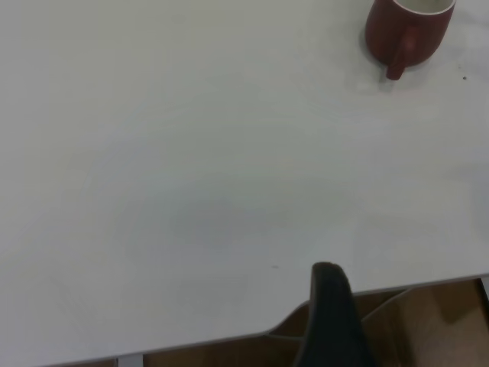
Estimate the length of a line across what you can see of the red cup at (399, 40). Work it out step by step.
Physical size ≈ 8.7 cm
Edges: (365, 40), (442, 40)
Size in pixels = 442 − 365 = 77 px
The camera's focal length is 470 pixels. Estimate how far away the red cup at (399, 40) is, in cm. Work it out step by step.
Depth = focal length × physical size / size in pixels = 470 × 8.7 / 77 = 53.1 cm
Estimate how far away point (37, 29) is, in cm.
59.2
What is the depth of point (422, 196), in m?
0.504
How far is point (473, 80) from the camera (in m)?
0.572
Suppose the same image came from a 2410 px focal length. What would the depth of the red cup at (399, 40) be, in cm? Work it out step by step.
Depth = focal length × physical size / size in pixels = 2410 × 8.7 / 77 = 272.3 cm
